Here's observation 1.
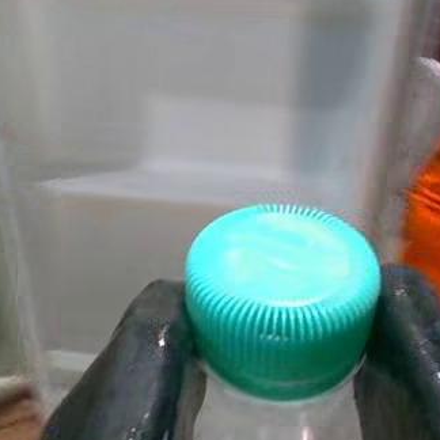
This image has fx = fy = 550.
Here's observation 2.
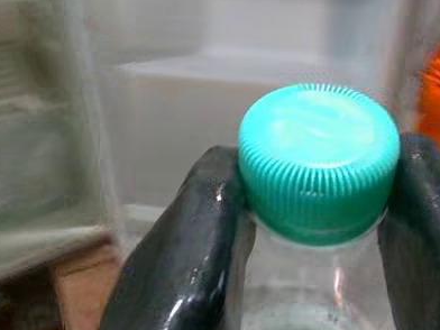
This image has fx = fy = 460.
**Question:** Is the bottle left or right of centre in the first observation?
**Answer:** Right

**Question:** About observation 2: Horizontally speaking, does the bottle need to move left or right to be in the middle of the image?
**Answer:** Left

